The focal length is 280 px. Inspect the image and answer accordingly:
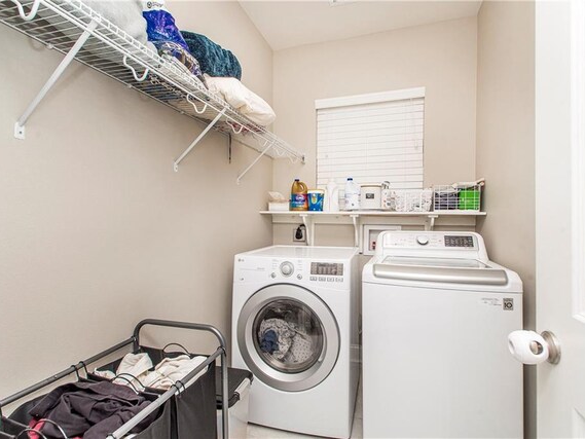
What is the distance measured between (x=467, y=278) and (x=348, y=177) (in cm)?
131

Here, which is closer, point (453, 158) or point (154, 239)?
point (154, 239)

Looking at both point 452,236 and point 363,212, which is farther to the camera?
point 363,212

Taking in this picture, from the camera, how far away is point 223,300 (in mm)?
1814

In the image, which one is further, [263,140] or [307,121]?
[307,121]

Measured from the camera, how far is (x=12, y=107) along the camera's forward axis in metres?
0.80

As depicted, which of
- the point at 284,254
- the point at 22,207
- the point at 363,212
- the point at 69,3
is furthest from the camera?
the point at 363,212

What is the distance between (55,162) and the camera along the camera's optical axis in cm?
90

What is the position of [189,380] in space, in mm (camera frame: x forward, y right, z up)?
(883, -316, -499)

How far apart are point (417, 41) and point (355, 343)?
227cm

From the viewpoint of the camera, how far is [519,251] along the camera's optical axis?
4.27ft

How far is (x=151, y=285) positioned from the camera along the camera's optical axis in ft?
4.17

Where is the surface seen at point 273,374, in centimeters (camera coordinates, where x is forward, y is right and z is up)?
(157, -10, -86)

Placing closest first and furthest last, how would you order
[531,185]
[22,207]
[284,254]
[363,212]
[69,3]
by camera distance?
[69,3], [22,207], [531,185], [284,254], [363,212]

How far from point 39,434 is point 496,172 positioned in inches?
84.7

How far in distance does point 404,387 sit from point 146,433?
1.11m

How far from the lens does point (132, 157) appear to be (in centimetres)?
118

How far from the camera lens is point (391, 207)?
1.98 metres

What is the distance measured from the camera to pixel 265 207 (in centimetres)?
242

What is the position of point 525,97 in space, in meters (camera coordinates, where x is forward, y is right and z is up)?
(1.24, 1.07, 0.56)

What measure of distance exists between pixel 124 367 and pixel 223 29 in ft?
6.24

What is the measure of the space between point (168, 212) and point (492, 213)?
1839mm

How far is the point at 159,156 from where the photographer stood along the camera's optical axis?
132cm
